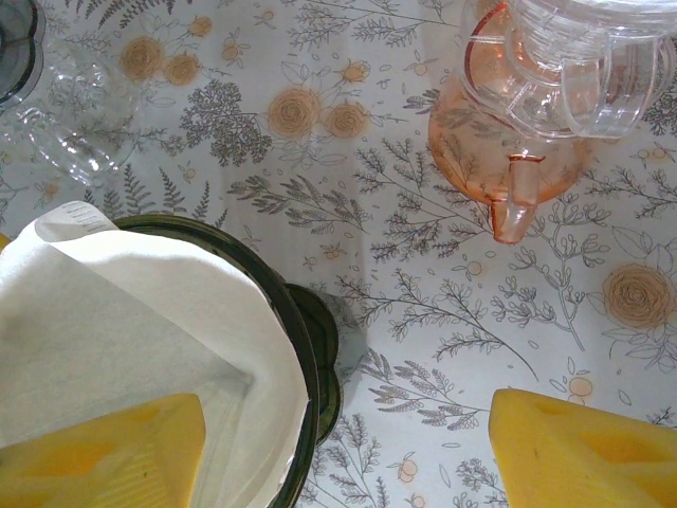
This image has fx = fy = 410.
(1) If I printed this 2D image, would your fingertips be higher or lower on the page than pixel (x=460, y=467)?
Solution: higher
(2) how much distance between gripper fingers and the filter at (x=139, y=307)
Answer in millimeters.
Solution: 87
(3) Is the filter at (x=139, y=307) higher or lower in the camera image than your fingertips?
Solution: higher
